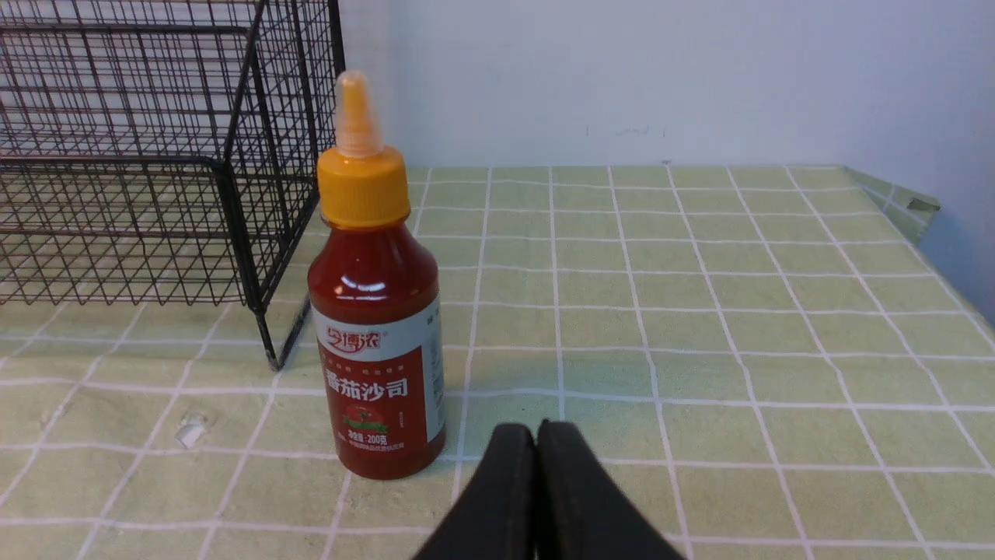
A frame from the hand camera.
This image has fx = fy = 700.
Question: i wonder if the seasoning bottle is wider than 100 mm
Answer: no

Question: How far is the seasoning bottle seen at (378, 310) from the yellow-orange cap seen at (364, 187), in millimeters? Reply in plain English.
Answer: distance from the seasoning bottle to the yellow-orange cap is roughly 47 mm

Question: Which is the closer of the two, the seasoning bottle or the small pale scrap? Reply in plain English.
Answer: Of the small pale scrap and the seasoning bottle, the one nearer the lens is the seasoning bottle.

